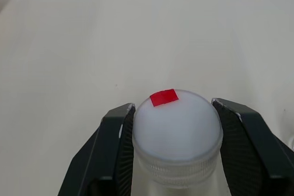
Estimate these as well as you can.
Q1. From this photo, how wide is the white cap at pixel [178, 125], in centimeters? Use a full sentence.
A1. Measured across, the white cap at pixel [178, 125] comes to 3.2 cm.

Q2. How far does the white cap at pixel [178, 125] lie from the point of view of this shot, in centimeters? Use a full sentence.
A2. Measured from the camera, the white cap at pixel [178, 125] is 8.2 cm away.

